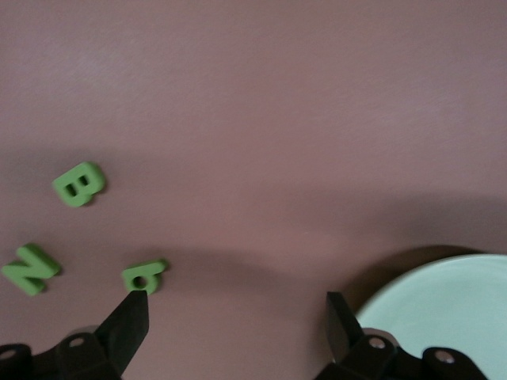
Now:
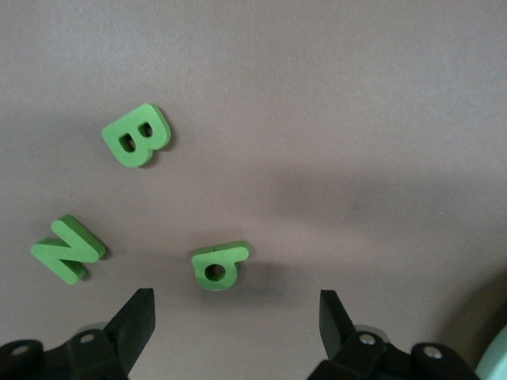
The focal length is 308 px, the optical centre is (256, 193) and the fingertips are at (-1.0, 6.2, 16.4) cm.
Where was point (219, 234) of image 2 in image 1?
[143, 253]
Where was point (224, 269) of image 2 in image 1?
[146, 279]
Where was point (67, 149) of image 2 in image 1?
[28, 195]
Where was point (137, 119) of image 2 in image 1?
[77, 173]
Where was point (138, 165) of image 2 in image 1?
[80, 205]
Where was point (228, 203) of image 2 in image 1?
[149, 230]
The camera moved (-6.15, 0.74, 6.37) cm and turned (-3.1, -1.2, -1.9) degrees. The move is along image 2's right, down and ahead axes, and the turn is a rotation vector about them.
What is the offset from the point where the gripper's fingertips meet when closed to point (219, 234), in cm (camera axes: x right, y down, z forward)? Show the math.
Match in image 1: (143, 253)
Lens distortion: small
Corrected for the turn = (143, 253) rotated by (3.1, 1.2, 1.9) degrees = (150, 232)
Shift in x = 150 - 219 = -69 px
Pixels from centre = 150 - 256 = -106 px
Depth = (focal length * move right - pixels from centre * move ahead) / shift = (308 * (-6.15) - (-106) * 6.37) / (-69) = (-1894.2 - (-675.22)) / (-69) = -1218.98 / (-69) = 17.7 cm
Right of the camera = (x - centre x) * depth / focal length = (219 - 256) * 17.7 / 308 = -2.1 cm
Down from the camera = (y - centre y) * depth / focal length = (234 - 193) * 17.7 / 308 = 2.4 cm
Offset = (right, down, depth) - fingertips = (-2.1, 2.4, 17.7) - (-1.0, 6.2, 16.4) = (-1.1, -3.8, 1.3) cm
Between the fingers? no
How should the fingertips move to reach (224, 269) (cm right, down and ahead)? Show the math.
Match in image 1: (146, 279)
Lens distortion: small
Corrected for the turn = (146, 279) rotated by (3.1, 1.2, 1.9) degrees = (152, 257)
Shift in x = 152 - 224 = -72 px
Pixels from centre = 152 - 256 = -104 px
Depth = (focal length * move right - pixels from centre * move ahead) / shift = (308 * (-6.15) - (-104) * 6.37) / (-72) = (-1894.2 - (-662.48)) / (-72) = -1231.72 / (-72) = 17.1 cm
Right of the camera = (x - centre x) * depth / focal length = (224 - 256) * 17.1 / 308 = -1.8 cm
Down from the camera = (y - centre y) * depth / focal length = (269 - 193) * 17.1 / 308 = 4.2 cm
Offset = (right, down, depth) - fingertips = (-1.8, 4.2, 17.1) - (-1.0, 6.2, 16.4) = (-0.8, -2.0, 0.7) cm
Between the fingers? no
